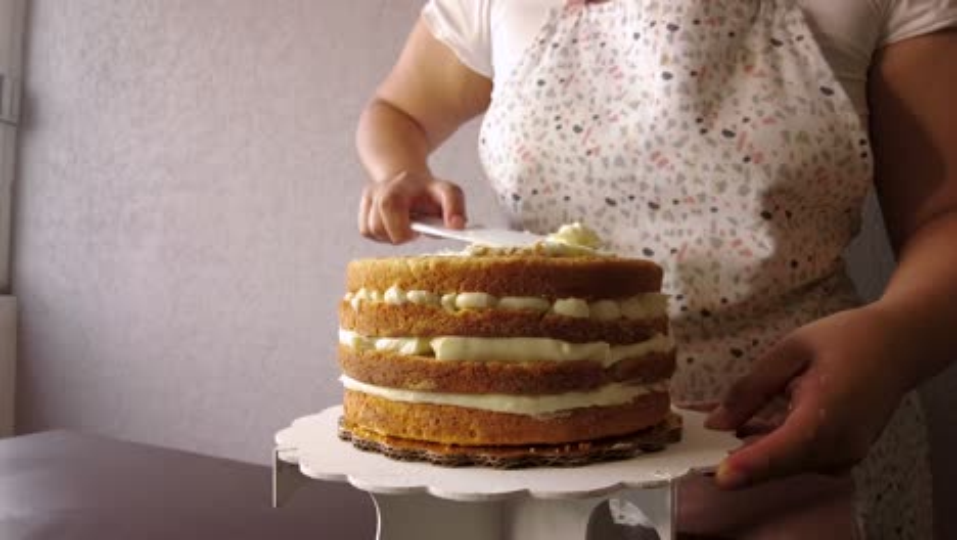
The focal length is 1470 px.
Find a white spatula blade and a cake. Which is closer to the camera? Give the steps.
White spatula blade: at (477, 234), depth: about 98.4 cm
Cake: at (508, 356), depth: about 85.1 cm
Compare the depths: 85.1 < 98.4
Answer: cake
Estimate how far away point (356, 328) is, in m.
0.905
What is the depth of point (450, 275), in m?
0.867
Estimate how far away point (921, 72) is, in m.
1.012
